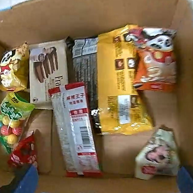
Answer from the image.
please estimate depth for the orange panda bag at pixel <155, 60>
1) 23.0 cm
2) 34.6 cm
1

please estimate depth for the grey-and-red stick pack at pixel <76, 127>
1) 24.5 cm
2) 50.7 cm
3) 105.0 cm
1

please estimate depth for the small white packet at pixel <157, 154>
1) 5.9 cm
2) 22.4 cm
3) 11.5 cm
2

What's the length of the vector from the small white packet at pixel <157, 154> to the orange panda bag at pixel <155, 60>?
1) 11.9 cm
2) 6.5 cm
1

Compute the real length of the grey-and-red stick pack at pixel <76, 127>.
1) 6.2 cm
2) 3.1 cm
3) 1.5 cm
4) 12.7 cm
4

